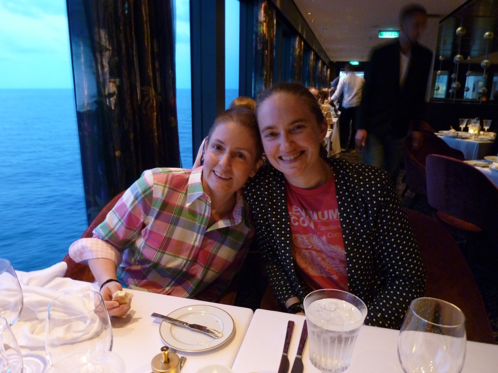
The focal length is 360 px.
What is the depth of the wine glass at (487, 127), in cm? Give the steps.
Edge pixels: (485, 119), (485, 134)
Real span ≈ 15.7 cm
Apparent span = 134 - 119 = 15 px
Distance = focal length * real span / apparent span = 360 * 15.7 / 15 = 376.8 cm
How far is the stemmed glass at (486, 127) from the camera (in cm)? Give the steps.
Edge pixels: (485, 119), (485, 134)
Real span ≈ 15.8 cm
Apparent span = 134 - 119 = 15 px
Distance = focal length * real span / apparent span = 360 * 15.8 / 15 = 379.2 cm
